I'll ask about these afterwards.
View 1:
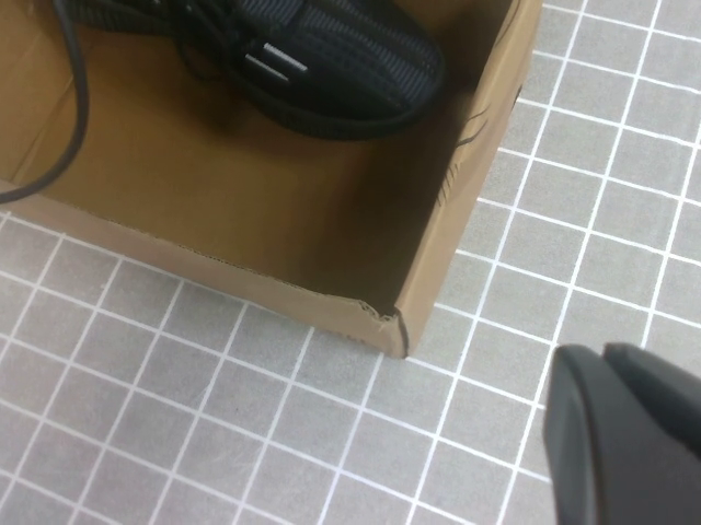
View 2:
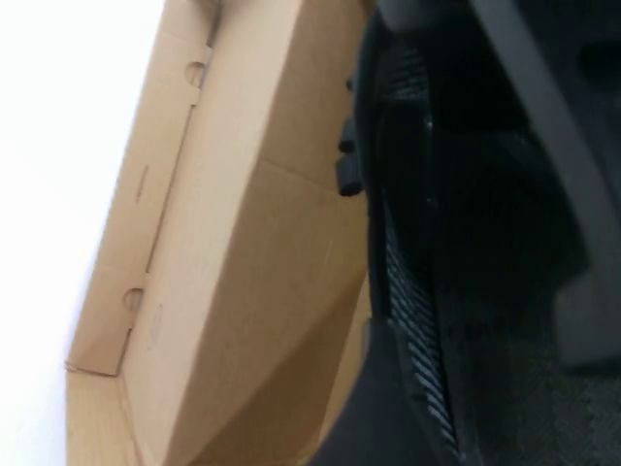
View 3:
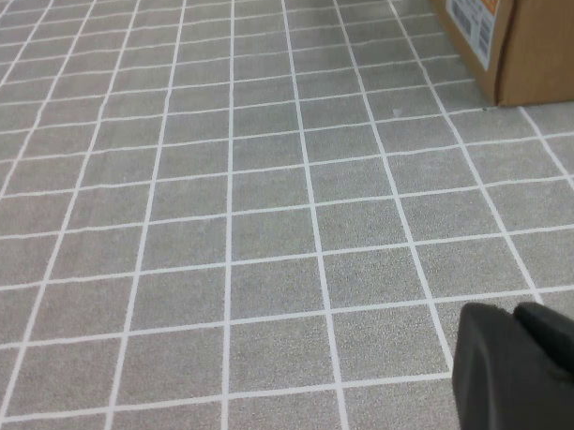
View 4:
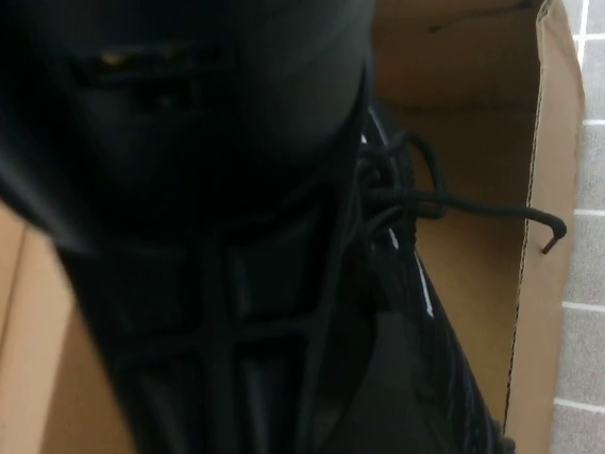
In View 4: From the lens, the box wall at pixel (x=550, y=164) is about 25cm away.
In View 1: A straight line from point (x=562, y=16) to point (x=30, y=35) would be 37cm long.
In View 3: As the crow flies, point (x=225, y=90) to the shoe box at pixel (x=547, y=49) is 22cm.
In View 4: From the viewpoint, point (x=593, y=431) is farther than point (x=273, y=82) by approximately 25cm.
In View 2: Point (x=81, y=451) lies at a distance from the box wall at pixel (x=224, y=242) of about 16cm.
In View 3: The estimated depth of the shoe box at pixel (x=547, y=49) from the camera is 36cm.
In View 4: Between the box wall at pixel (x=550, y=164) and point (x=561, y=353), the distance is 12cm.
